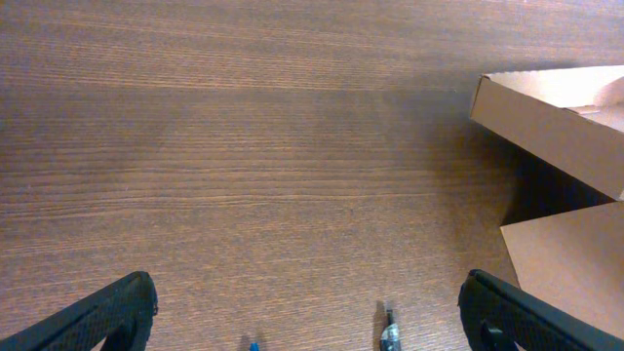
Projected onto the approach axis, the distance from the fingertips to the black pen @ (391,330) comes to 8.8 centimeters.
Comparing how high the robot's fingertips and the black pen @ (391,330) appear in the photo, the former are higher.
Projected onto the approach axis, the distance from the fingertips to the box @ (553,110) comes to 14.3 centimeters.
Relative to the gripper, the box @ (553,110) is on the right.
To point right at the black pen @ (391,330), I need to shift 5.9 centimeters right and 13.2 centimeters down.
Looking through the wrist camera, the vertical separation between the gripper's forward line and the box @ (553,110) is 1.8 centimeters up.
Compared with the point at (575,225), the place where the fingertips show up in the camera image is lower.
